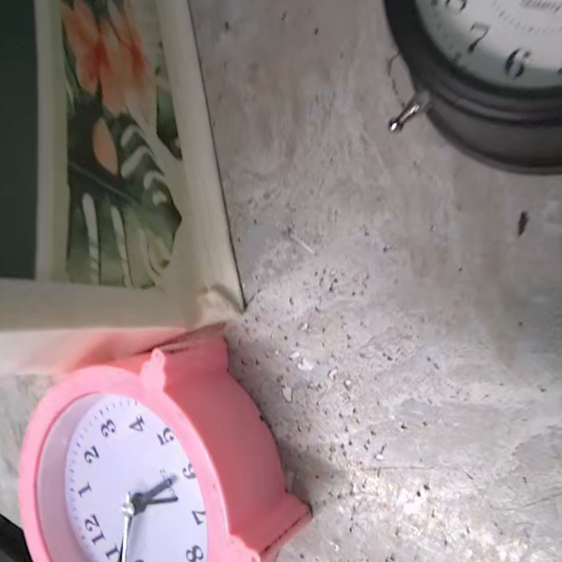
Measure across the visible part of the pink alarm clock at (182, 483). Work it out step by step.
Physical span ≈ 10.8 cm
Edges: (34, 559), (272, 438)
Span in the image = √((272 - 34)² + (559 - 438)²) = 267 px
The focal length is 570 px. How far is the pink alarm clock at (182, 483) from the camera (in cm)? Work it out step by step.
Depth = focal length × physical span / span in the image = 570 × 10.8 / 267 = 23.1 cm
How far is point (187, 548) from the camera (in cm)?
21.8
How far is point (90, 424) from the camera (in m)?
0.23
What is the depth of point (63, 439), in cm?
23.6
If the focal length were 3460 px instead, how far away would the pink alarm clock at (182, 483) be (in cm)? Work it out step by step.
Depth = focal length × physical span / span in the image = 3460 × 10.8 / 267 = 140.0 cm
